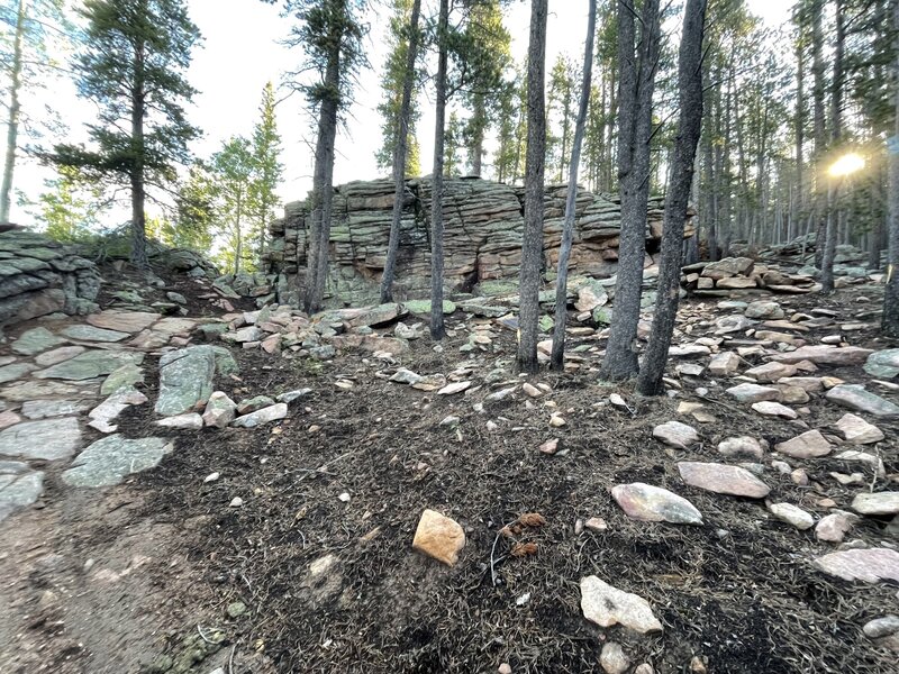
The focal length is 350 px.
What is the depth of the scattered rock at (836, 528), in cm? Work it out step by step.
Edges: (814, 527), (853, 527)
Physical span ≈ 23.1 cm
Apparent span = 853 − 814 = 39 px
Depth = focal length × physical span / apparent span = 350 × 23.1 / 39 = 207.3 cm
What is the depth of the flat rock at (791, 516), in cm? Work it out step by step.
Edges: (768, 504), (813, 525)
Physical span ≈ 31.7 cm
Apparent span = √((813 − 768)² + (525 − 504)²) = 50 px
Depth = focal length × physical span / apparent span = 350 × 31.7 / 50 = 221.9 cm
